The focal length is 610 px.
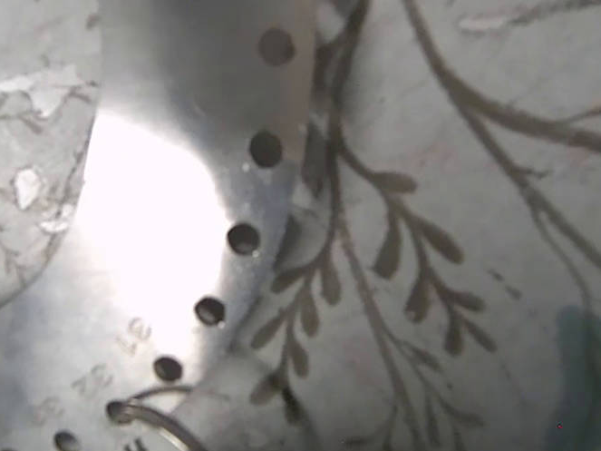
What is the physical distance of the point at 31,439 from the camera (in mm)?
96

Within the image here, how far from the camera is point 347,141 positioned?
8.4cm

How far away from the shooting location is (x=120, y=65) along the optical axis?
82 millimetres

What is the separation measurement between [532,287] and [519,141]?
1.9cm

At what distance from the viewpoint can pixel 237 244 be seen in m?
0.09

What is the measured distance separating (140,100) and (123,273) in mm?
24

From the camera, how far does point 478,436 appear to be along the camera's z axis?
3.75 inches

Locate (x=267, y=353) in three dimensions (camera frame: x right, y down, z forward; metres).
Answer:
(-0.006, 0.018, 0.094)

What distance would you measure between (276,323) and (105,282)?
2.6cm

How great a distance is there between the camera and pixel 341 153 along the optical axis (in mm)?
85

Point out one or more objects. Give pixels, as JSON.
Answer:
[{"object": "small split ring", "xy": [177, 449]}]

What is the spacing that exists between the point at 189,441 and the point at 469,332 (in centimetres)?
4.6

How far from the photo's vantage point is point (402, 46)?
8.0cm

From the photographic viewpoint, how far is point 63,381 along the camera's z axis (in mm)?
93

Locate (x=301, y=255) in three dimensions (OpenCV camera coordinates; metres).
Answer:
(0.000, 0.004, 0.089)
